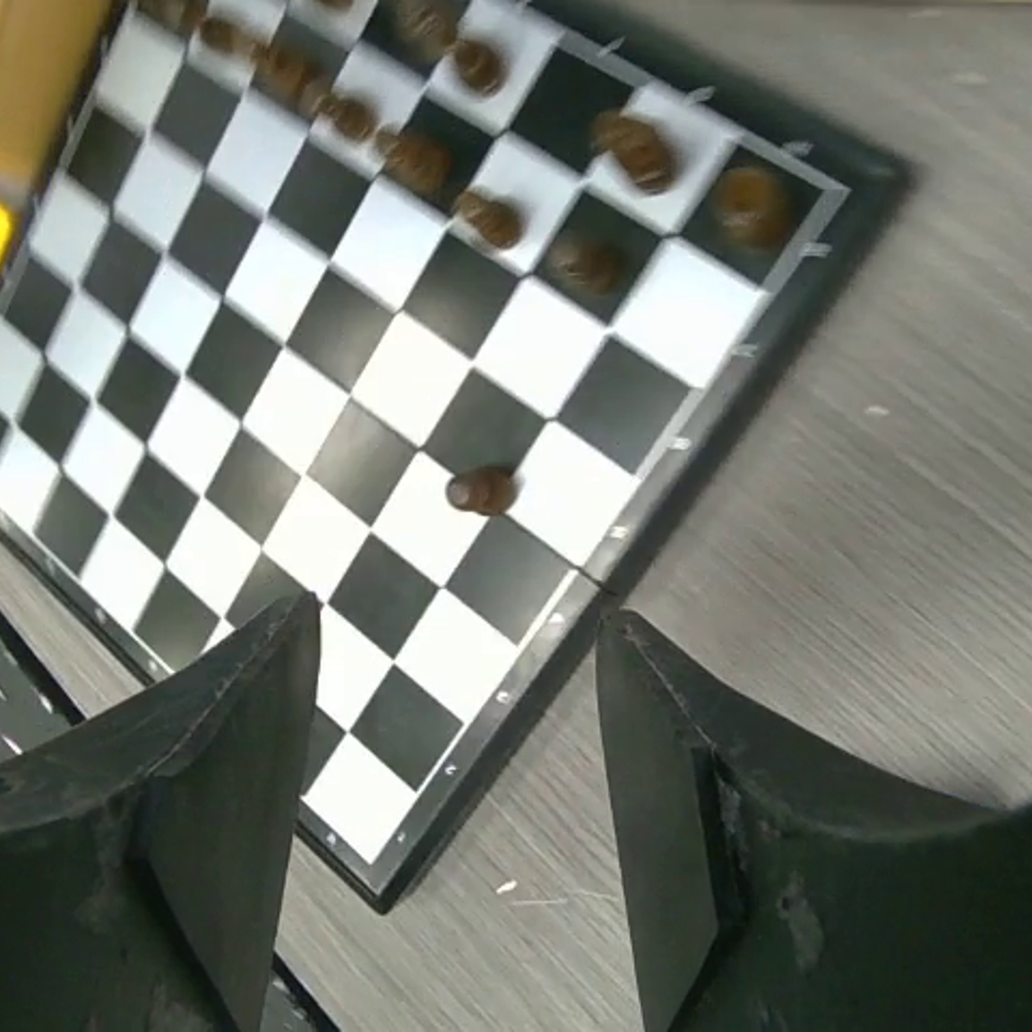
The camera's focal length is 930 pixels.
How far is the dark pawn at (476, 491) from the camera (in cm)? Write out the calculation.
Physical span: about 2.2 cm
Endpoints: (446, 491), (514, 491)
Span in pixels = 514 - 446 = 68 px
Depth = focal length * physical span / span in pixels = 930 * 2.2 / 68 = 30.1 cm
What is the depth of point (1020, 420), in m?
0.248
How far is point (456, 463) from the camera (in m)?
0.298
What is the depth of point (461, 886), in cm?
32.4
